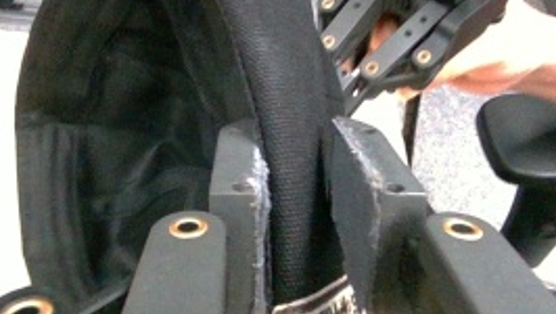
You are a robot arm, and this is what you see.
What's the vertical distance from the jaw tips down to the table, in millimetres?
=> 200
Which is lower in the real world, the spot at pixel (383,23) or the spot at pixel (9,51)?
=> spot at pixel (9,51)
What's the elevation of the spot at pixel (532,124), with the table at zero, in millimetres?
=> 19
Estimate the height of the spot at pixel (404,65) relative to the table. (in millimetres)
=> 159
